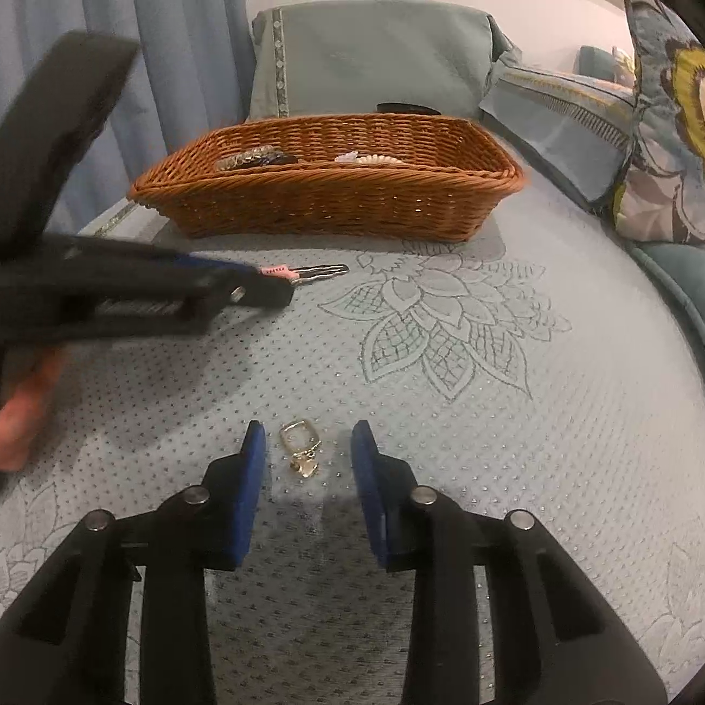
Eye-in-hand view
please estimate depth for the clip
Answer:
about 20.0 cm
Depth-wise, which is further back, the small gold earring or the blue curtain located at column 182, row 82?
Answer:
the blue curtain
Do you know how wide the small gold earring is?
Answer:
about 1.4 cm
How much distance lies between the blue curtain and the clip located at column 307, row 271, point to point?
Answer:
about 81.4 cm
